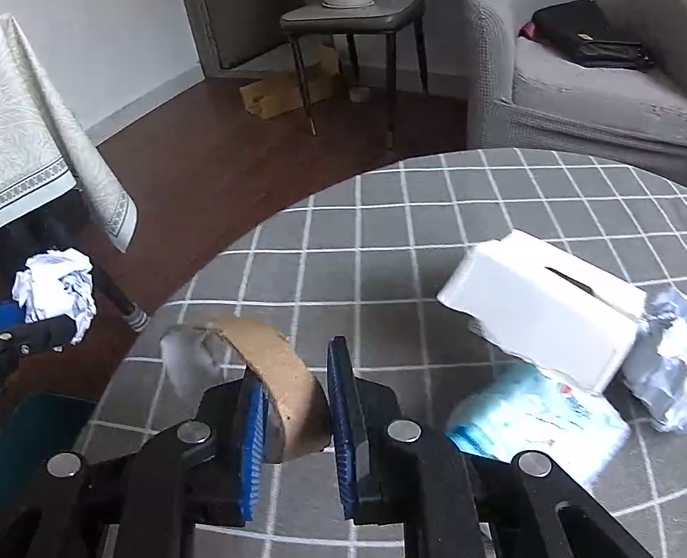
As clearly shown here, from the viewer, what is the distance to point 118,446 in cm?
17.5

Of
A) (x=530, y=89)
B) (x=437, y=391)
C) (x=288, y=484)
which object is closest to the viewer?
(x=288, y=484)

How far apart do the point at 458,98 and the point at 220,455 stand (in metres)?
1.72

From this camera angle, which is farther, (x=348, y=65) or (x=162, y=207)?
(x=348, y=65)

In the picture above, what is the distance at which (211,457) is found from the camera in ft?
0.25

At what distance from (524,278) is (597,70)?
1.00 meters

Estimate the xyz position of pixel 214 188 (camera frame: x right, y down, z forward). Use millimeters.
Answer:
(-406, -283, 1297)

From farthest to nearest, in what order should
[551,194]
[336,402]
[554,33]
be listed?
1. [554,33]
2. [551,194]
3. [336,402]

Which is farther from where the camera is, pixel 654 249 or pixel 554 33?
pixel 554 33

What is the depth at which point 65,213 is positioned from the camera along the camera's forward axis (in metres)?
1.14

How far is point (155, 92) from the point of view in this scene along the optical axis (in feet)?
6.31

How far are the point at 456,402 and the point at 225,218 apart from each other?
1.09m

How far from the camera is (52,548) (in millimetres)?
43

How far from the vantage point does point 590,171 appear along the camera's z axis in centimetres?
28.9

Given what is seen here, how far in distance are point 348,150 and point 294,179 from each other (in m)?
0.22

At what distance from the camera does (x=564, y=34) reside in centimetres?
89.4

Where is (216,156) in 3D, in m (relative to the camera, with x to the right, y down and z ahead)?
(-0.451, -0.437, 1.452)

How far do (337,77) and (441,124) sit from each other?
521 mm

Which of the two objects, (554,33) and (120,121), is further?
(120,121)

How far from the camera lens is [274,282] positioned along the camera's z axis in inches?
9.60

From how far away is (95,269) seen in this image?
739mm

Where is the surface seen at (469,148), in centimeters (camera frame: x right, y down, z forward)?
(33.5, -33.1, 105.5)

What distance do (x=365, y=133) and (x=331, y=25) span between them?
40.4 centimetres
